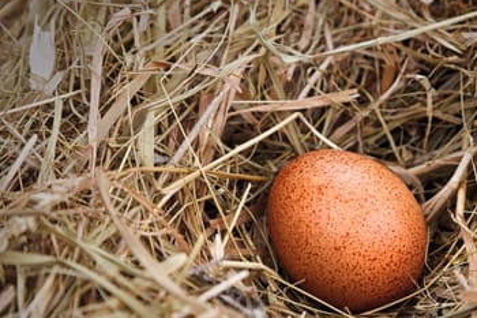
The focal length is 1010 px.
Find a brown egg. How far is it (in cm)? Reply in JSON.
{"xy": [346, 229], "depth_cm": 29.6}
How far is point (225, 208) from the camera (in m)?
0.322
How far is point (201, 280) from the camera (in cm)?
27.2
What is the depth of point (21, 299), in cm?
25.4
